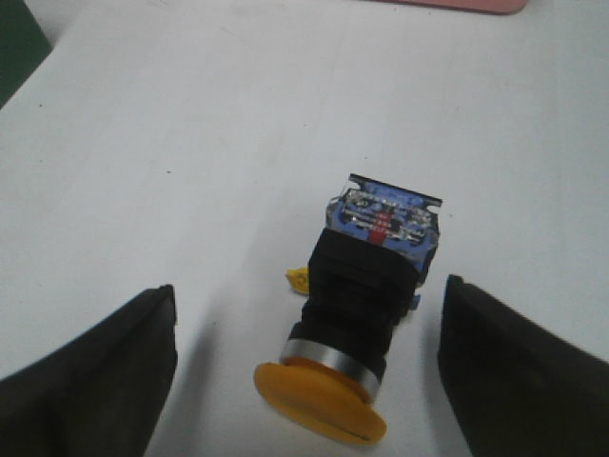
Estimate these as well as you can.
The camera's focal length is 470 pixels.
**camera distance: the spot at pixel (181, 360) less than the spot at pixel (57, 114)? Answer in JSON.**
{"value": true}

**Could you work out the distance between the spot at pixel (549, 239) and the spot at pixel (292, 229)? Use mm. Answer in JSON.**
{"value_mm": 98}

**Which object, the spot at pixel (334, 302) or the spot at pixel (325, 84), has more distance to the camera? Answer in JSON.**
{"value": "spot at pixel (325, 84)"}

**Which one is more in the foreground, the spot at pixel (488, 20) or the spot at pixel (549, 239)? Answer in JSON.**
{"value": "spot at pixel (549, 239)"}

